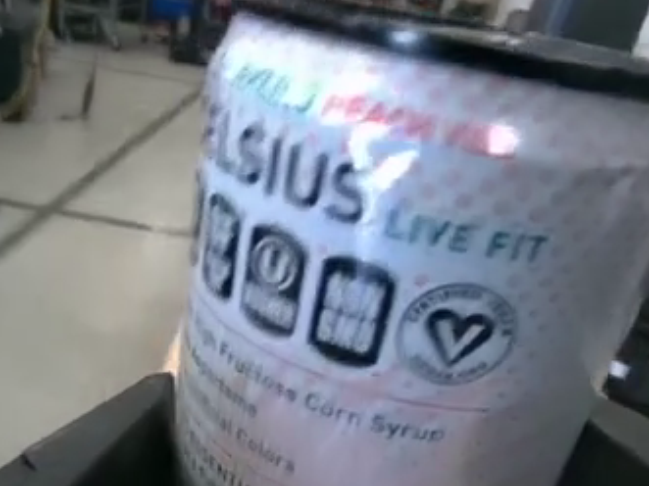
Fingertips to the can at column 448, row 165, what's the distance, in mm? 60
